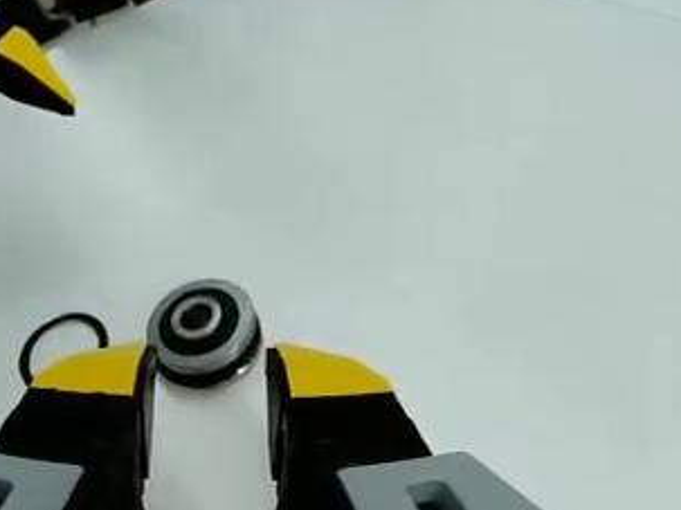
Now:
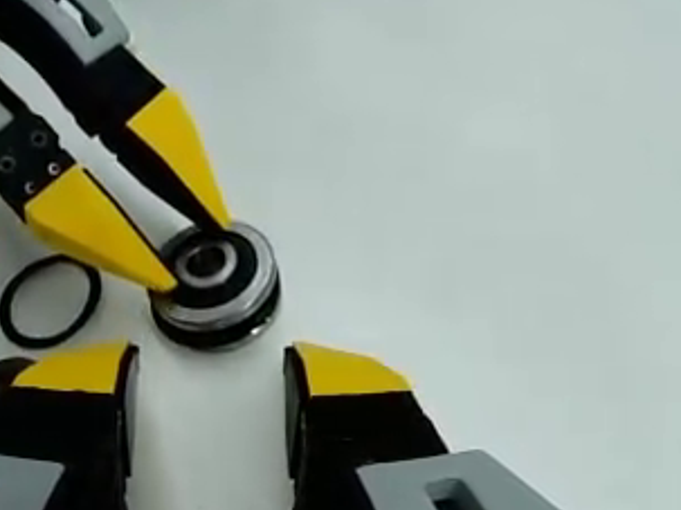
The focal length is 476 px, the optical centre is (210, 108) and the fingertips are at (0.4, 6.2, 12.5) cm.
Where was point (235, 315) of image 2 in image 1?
[223, 359]
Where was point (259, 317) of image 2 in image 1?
[244, 359]
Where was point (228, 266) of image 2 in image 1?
[214, 319]
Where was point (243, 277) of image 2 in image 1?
[228, 327]
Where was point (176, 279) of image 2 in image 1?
[171, 332]
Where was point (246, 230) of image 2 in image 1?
[229, 287]
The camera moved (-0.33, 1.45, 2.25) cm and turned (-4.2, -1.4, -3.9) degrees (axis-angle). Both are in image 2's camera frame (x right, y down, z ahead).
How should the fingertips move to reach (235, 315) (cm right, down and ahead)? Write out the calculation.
In image 1: (223, 359)
Lens distortion: too large to triangulate
Estimated depth ≈ 12.6 cm
Right of the camera ≈ 0.7 cm
Down from the camera ≈ 5.9 cm
From the fingertips = (right, down, depth) - fingertips = (0.7, 5.9, 12.6) - (0.4, 6.2, 12.5) = (0.3, -0.3, 0.1) cm
Between the fingers? yes
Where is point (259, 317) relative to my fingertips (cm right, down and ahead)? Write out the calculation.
In image 1: (244, 359)
Lens distortion: too large to triangulate
Estimated depth ≈ 13.2 cm
Right of the camera ≈ 1.5 cm
Down from the camera ≈ 6.3 cm
From the fingertips = (right, down, depth) - fingertips = (1.5, 6.3, 13.2) - (0.4, 6.2, 12.5) = (1.1, 0.1, 0.7) cm
Between the fingers? maybe
